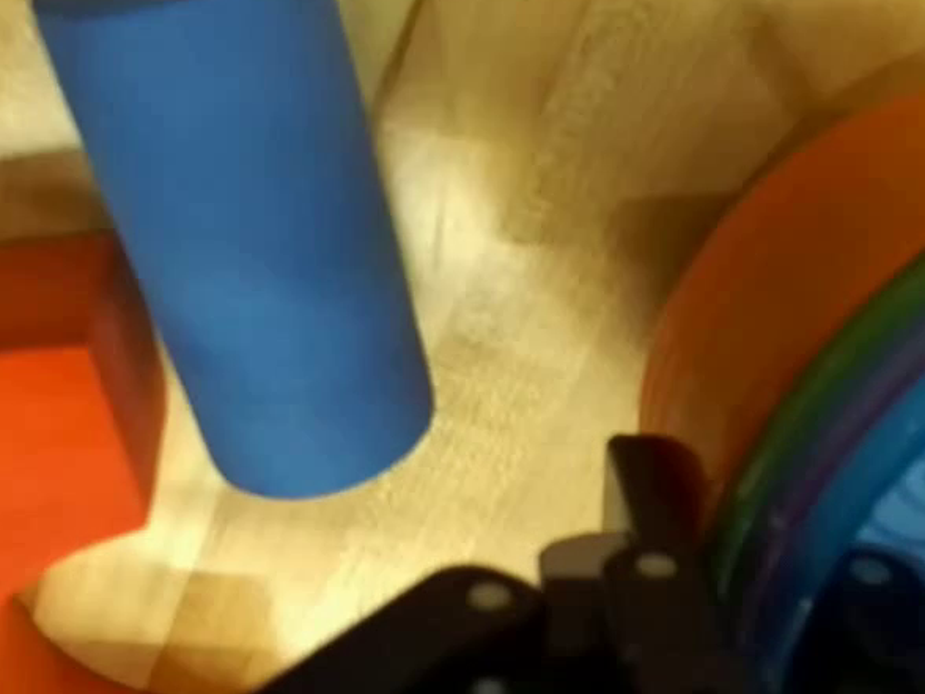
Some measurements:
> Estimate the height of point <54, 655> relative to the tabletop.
0.0 centimeters
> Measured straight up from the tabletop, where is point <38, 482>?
3.8 centimeters
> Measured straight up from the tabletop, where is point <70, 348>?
3.7 centimeters
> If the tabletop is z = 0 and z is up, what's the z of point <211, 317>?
3.8 centimeters
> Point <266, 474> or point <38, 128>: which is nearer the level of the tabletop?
point <38, 128>
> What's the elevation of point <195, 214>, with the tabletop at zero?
3.9 centimeters
